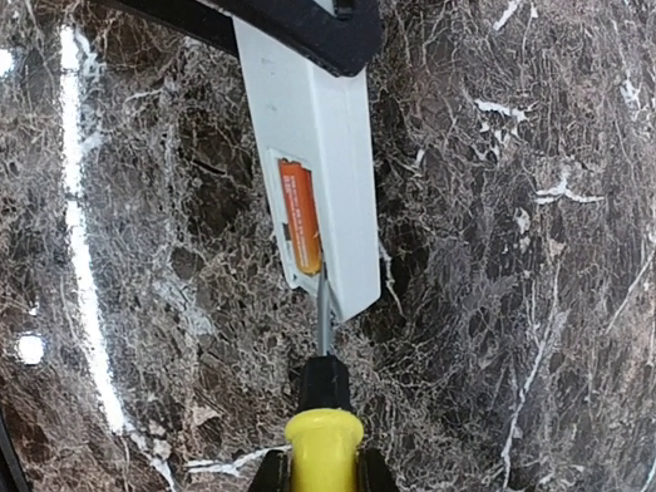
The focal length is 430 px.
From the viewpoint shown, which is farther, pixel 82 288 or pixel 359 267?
pixel 82 288

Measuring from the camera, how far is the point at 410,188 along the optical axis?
0.232 metres

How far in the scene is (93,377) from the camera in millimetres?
201

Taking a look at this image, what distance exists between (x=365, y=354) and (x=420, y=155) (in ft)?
0.380

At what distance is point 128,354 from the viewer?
205 mm

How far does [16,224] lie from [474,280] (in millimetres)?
261

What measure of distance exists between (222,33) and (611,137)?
0.288 meters

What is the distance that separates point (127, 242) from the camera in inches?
7.85

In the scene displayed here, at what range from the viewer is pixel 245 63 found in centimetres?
11.9

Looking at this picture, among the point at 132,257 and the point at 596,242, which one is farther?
the point at 596,242

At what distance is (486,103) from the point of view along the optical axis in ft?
0.782

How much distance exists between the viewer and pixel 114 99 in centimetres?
18.9

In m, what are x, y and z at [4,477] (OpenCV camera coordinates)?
(-0.206, 0.147, 0.192)

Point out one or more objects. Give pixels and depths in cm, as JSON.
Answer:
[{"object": "yellow-handled screwdriver", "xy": [324, 456], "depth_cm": 8.5}]

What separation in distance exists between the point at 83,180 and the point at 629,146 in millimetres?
371

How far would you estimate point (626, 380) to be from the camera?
0.306 m

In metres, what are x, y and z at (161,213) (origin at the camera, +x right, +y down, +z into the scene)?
(-0.083, -0.016, 0.202)

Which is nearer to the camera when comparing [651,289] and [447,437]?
[447,437]
